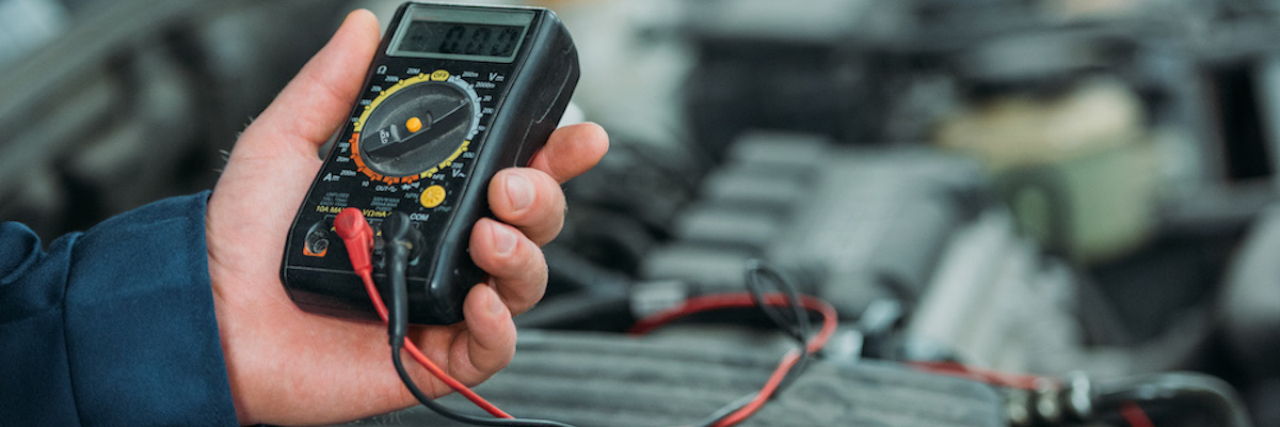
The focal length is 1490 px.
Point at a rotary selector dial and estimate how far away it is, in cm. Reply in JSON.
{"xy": [415, 127], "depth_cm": 52.4}
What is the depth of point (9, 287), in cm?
49.7
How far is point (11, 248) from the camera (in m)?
0.509
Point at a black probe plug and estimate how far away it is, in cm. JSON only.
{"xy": [398, 271], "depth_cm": 47.6}
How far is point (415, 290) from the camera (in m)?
0.483
